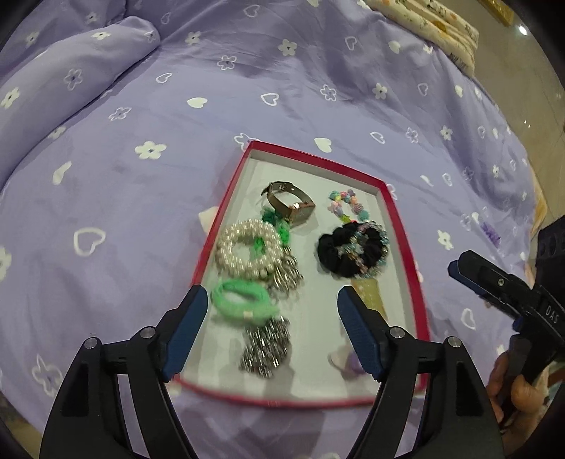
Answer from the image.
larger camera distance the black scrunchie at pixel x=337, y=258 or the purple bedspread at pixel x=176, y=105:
the purple bedspread
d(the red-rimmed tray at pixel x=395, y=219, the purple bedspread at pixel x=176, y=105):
0.394 m
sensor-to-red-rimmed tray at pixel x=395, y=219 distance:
0.257 m
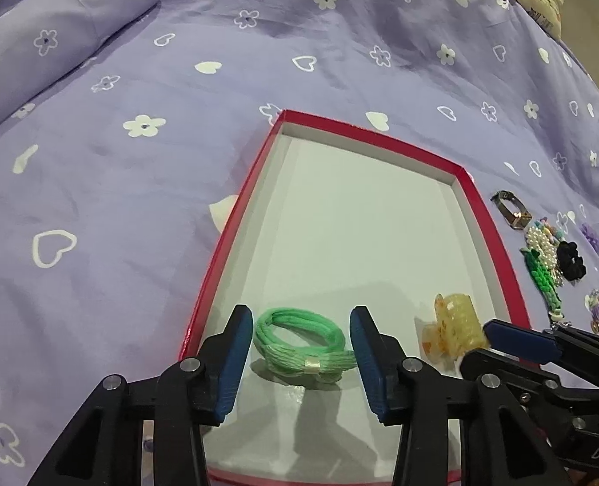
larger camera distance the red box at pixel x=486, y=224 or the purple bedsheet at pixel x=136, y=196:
the red box
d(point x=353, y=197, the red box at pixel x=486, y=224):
0.132 m
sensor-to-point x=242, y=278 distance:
0.155 m
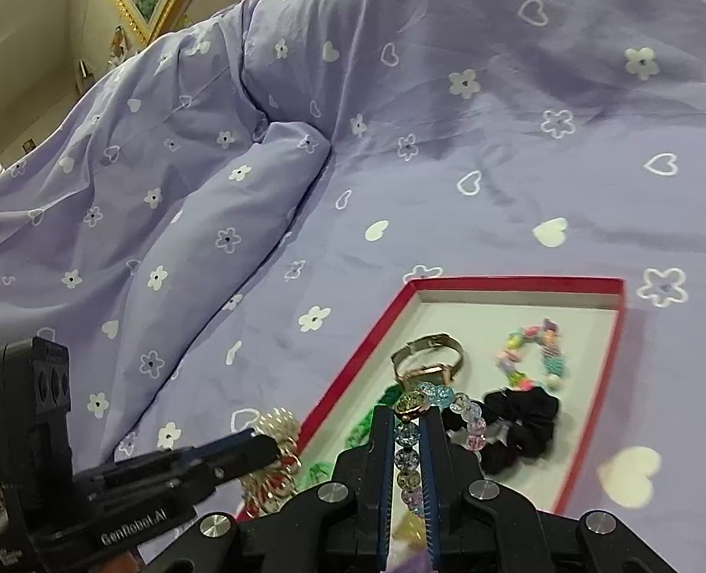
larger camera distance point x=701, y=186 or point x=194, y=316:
point x=194, y=316
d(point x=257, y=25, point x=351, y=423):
0.835 m
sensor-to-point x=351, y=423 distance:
0.309 m
